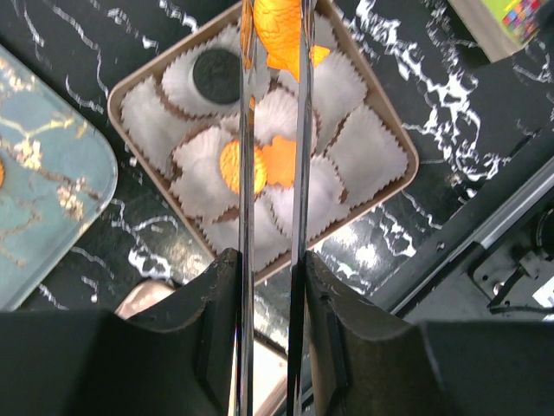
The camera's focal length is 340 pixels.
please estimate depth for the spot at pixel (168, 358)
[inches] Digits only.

1.8

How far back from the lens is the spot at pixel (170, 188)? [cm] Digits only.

27.6

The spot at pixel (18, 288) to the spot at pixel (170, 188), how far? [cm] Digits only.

17.8

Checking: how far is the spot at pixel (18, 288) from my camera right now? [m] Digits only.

0.306

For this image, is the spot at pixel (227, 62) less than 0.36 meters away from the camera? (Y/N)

Y.

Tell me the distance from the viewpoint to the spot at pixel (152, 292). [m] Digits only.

0.320

